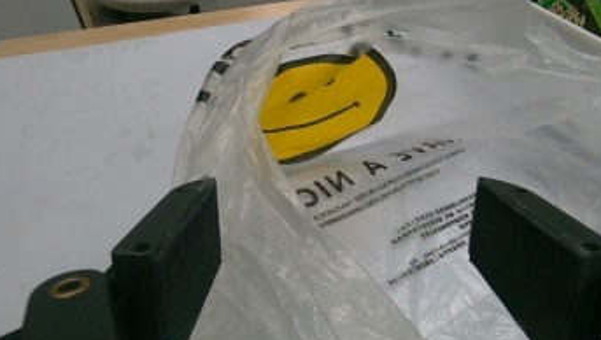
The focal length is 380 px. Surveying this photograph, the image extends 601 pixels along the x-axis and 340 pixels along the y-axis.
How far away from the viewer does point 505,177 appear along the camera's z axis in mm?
260

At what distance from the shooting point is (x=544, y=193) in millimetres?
250

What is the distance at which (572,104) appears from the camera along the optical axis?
22.2 cm

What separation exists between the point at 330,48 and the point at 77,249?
182mm

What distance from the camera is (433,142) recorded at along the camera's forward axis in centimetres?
27.5

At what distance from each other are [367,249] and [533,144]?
0.14 m

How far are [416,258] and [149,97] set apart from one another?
245 mm

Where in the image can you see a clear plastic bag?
[463,128]

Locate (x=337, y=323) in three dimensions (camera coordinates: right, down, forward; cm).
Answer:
(1.8, 7.5, 18.3)

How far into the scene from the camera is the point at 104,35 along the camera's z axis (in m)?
0.42

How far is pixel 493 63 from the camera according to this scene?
0.745ft

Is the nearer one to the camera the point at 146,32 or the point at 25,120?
the point at 25,120

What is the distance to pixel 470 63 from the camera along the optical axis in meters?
0.23

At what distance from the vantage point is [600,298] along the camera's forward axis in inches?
2.58

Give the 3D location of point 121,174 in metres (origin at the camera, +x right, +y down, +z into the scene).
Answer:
(-0.119, 0.003, 0.256)

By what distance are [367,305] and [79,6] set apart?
4.587 feet

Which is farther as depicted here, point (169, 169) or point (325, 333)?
point (169, 169)
